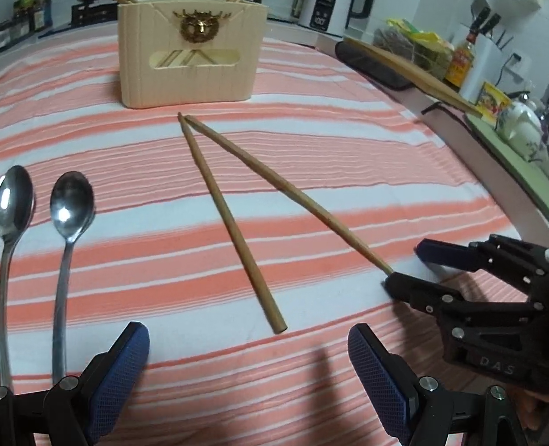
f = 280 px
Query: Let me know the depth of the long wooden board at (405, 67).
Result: 44.6 cm from the camera.
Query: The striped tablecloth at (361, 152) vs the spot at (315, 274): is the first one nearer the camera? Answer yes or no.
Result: no
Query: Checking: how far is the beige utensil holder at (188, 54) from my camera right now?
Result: Somewhere near 24.3 cm.
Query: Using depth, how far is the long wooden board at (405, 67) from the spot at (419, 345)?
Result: I'd say 52.1 cm.
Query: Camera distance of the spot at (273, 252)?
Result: That's 17.1 cm.
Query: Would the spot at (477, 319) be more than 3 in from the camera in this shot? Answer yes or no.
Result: yes
